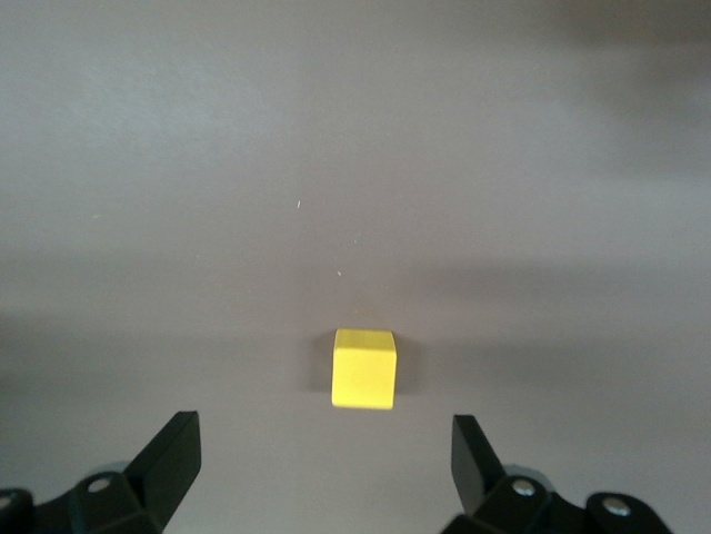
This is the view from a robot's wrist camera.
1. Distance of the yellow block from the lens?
Looks like 33.2 cm.
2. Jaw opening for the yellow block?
4.7 cm wide.
